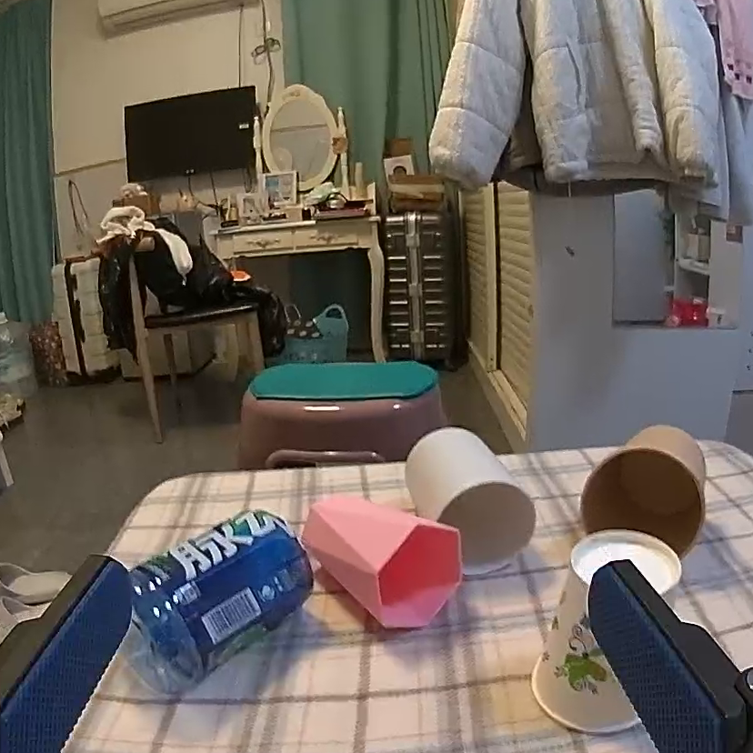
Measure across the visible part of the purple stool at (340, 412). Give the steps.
Actual size ~ 31.8 cm
Opposite edges: (241, 418), (442, 407)
Size in pixels = sqrt((442 - 241)**2 + (418 - 407)**2) = 201 px
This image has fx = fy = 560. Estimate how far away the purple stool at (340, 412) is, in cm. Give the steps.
Depth = focal length * actual size / size in pixels = 560 * 31.8 / 201 = 88.6 cm
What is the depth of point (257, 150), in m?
2.566
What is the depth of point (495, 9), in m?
0.884
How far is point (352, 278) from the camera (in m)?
2.595
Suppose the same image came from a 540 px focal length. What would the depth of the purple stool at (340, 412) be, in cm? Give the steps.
Depth = focal length * actual size / size in pixels = 540 * 31.8 / 201 = 85.4 cm
